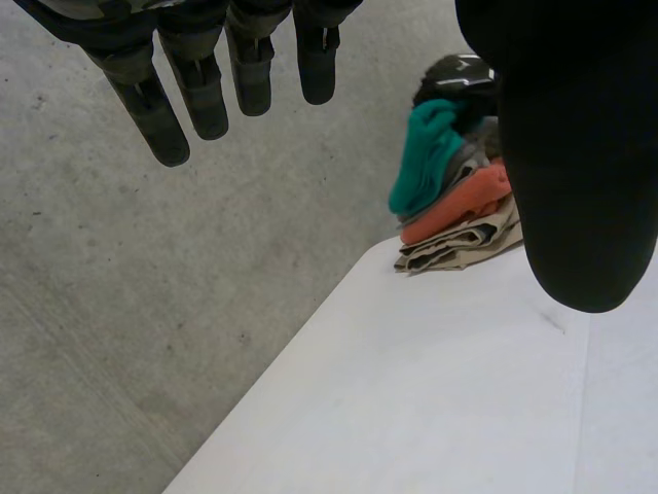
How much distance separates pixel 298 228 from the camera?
35.59 inches

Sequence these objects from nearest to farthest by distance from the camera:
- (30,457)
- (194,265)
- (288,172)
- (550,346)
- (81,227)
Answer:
1. (550,346)
2. (30,457)
3. (81,227)
4. (194,265)
5. (288,172)

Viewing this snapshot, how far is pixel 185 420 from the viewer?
0.636m

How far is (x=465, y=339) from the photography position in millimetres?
476

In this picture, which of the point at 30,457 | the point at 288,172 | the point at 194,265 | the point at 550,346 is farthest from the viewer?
the point at 288,172

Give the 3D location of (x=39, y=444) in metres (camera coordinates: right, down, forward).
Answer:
(-0.369, 0.246, 0.509)

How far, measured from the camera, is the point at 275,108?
3.111ft

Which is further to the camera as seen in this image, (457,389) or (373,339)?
(373,339)

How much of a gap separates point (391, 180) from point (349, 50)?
42.0 centimetres

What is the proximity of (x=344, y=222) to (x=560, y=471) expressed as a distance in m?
0.777

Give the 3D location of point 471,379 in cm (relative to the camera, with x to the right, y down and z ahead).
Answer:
(14.5, 13.2, 41.3)

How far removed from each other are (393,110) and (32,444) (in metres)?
1.218

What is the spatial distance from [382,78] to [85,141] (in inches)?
38.00

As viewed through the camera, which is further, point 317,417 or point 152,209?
point 152,209

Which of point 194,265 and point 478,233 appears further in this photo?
point 194,265

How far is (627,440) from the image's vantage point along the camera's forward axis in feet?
0.903

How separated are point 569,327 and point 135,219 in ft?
2.070

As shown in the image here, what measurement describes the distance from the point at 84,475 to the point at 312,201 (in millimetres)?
657

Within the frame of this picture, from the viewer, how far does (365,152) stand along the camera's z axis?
115.0cm

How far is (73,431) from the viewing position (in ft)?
1.754

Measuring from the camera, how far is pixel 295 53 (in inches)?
41.35

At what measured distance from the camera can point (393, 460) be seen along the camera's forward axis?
37.9cm

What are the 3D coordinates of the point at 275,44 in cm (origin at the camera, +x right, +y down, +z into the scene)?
(-13.8, -51.5, 100.5)
